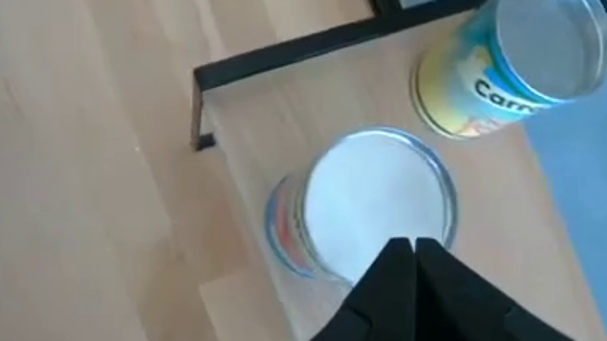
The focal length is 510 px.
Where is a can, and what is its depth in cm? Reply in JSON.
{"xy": [522, 58], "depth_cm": 24.2}
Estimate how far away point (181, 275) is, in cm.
41.0
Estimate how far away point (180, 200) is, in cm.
41.7
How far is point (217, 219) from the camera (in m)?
0.42
